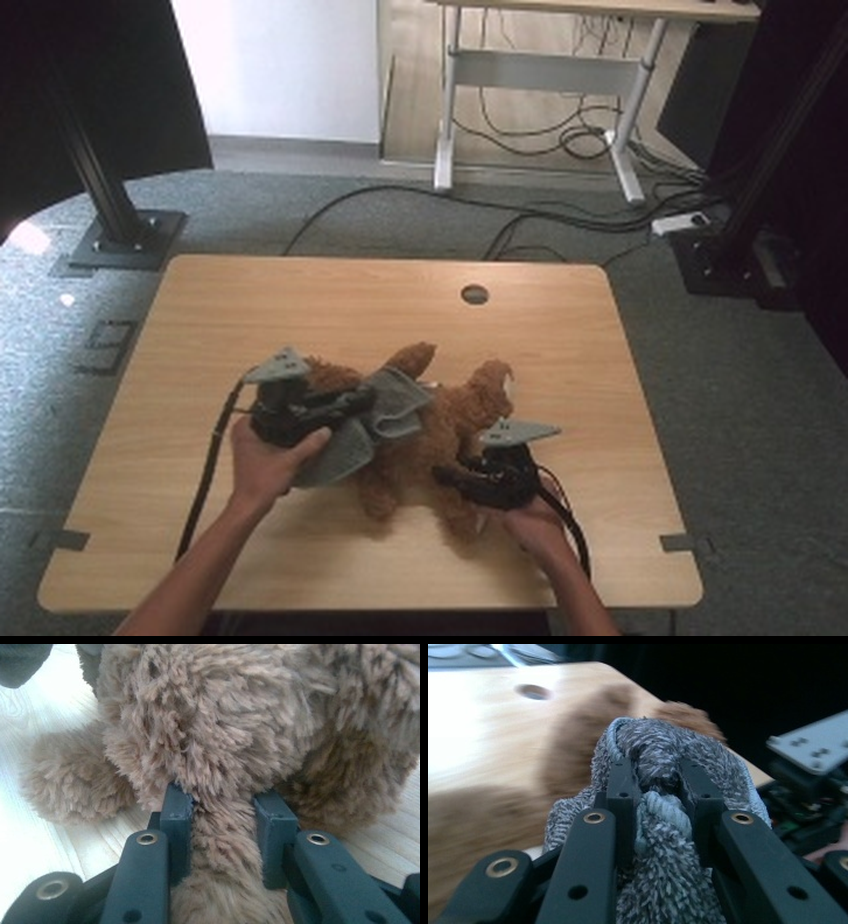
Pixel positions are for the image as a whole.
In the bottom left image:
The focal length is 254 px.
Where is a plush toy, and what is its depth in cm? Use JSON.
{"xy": [223, 732], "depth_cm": 8.1}
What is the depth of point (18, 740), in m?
0.27
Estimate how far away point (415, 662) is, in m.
0.07
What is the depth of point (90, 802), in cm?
14.9
